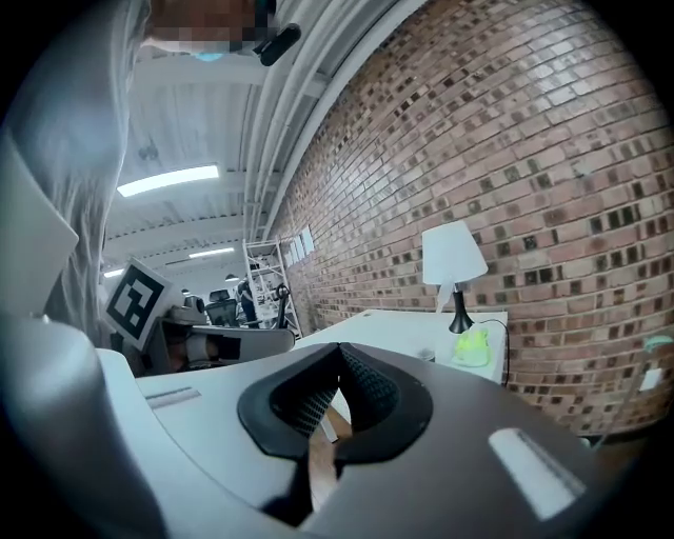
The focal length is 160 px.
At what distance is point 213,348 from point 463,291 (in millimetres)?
785

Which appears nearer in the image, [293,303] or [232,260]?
[293,303]

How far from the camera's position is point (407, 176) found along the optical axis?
683mm

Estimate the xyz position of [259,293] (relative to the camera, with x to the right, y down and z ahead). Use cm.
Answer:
(-145.5, 50.7, 266.6)

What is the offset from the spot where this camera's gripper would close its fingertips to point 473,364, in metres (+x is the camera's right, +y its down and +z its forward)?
(0.318, 0.180, 0.162)

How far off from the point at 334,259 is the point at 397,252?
0.647m

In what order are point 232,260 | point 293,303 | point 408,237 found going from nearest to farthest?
point 408,237 → point 293,303 → point 232,260

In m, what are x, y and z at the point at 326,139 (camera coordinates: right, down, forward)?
(-0.112, -1.068, 1.139)

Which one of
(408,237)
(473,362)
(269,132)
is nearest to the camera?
(473,362)

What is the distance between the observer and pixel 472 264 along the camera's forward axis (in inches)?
14.38

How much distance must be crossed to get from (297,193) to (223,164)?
136.4 cm

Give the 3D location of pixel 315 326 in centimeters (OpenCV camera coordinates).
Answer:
(-33.5, 83.7, 205.4)

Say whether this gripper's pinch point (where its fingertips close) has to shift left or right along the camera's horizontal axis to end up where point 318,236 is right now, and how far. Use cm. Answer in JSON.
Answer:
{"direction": "left", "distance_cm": 20.4}

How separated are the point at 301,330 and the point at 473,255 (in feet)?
9.126

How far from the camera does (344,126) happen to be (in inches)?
37.03

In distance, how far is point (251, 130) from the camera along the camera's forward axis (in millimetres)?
1449

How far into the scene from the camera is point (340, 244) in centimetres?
124.8

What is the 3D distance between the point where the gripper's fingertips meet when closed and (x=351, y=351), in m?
0.017

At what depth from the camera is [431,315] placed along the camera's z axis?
0.667 m

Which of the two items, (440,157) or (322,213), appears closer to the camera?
(440,157)

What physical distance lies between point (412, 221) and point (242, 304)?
3.795 meters

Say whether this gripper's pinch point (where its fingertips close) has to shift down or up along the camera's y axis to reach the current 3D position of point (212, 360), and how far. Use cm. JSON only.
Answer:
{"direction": "down", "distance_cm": 3.7}

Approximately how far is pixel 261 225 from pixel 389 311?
3788mm

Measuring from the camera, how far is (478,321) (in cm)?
44.5

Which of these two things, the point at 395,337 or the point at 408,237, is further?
the point at 408,237

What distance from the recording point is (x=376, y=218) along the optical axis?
90.2 cm

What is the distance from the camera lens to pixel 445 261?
408 millimetres
